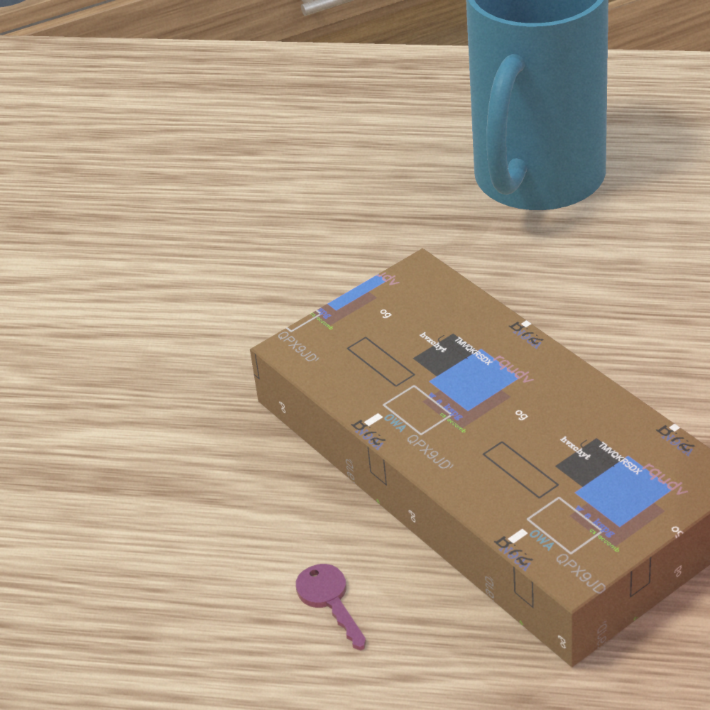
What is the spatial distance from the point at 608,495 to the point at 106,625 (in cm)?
22.3

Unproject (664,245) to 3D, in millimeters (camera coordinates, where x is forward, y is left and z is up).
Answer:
(946, -161, 57)

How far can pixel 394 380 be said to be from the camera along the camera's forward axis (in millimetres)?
835

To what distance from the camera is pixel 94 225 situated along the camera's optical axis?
998 millimetres

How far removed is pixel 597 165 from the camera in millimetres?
975

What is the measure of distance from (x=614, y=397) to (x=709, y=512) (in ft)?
0.258

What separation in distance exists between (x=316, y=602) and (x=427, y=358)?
0.428 feet

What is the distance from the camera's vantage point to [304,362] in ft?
2.785

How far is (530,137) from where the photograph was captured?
3.099 ft

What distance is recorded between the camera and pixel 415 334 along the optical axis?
2.811 ft

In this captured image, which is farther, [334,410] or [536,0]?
[536,0]

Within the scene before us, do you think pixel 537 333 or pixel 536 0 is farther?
pixel 536 0

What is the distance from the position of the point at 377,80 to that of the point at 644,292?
9.65 inches

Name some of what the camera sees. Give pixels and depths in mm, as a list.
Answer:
- box (496, 449): 797 mm

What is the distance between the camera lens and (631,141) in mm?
1015

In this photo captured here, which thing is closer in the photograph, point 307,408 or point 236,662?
point 236,662

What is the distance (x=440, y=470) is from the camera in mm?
791

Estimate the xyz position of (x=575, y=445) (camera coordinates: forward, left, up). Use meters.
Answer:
(0.795, -0.096, -0.039)
